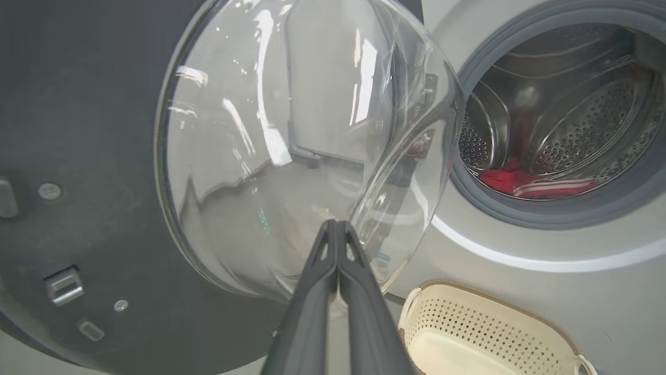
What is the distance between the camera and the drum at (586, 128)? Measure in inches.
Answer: 21 in
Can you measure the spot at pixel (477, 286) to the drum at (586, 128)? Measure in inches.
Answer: 17 in
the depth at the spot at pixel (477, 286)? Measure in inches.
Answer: 19 in
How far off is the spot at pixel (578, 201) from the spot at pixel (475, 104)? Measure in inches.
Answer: 15 in
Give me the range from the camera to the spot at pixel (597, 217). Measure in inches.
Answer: 14 in
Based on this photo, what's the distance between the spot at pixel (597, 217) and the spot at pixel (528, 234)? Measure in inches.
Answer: 4 in
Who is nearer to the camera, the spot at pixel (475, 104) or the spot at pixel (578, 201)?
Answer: the spot at pixel (578, 201)
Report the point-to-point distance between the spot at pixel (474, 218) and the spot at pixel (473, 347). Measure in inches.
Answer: 11 in
